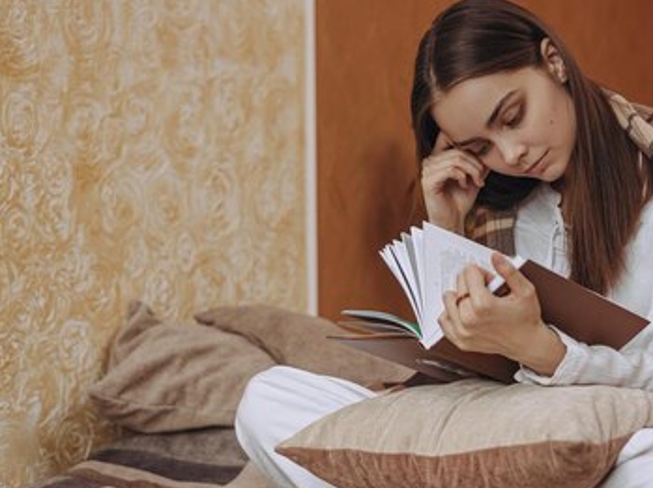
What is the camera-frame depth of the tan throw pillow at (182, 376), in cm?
238.7
